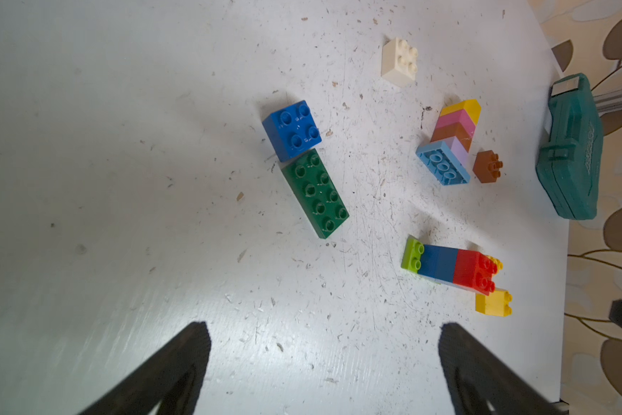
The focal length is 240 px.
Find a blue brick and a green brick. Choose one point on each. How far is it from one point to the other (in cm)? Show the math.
Blue brick: pixel (292, 130), depth ~ 17.3 cm
Green brick: pixel (314, 193), depth ~ 18.8 cm
Gap across the image ~ 4.5 cm
Depth gap = 18.8 - 17.3 = 1.5 cm
Straight-line distance = sqrt(gap across the image**2 + depth gap**2) = sqrt(4.5**2 + 1.5**2) = 4.7 cm
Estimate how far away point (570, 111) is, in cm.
48.8
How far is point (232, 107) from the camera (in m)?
0.169
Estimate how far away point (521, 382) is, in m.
0.065
